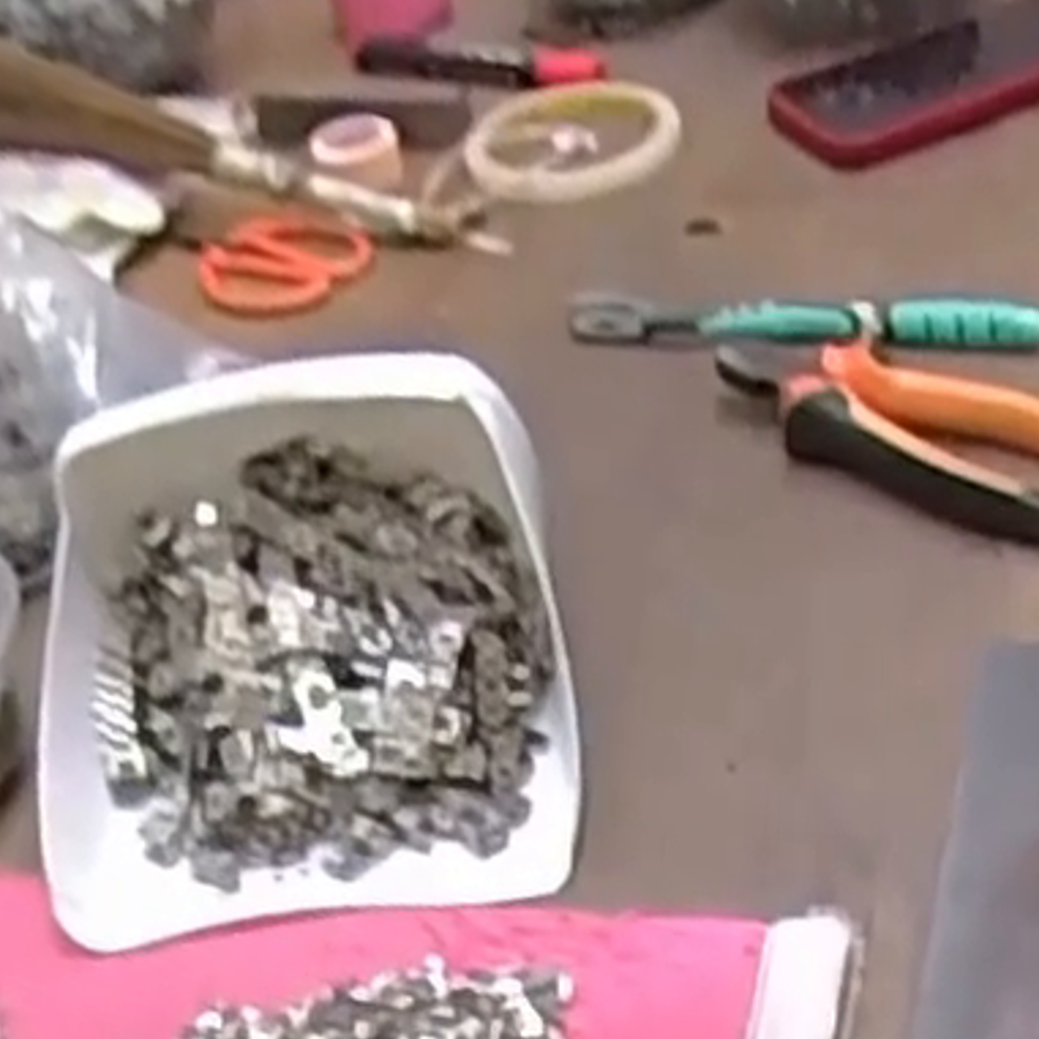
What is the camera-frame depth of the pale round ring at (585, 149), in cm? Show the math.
Edges: (461, 161), (682, 124)
True span across the line of sight ≈ 10.2 cm
Span in pixels = √((682 − 461)² + (161 − 124)²) = 224 px
Focal length ≈ 1950 px
Depth = focal length × true span ÷ span in pixels = 1950 × 10.2 ÷ 224 = 88.8 cm
